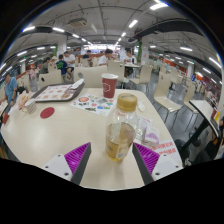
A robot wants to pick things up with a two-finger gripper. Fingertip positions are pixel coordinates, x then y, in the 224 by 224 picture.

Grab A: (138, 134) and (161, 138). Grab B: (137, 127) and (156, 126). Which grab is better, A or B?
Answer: A

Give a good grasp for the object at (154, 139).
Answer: [[140, 135], [160, 139]]

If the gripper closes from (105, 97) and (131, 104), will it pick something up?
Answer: No

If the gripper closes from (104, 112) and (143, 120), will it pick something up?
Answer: Yes

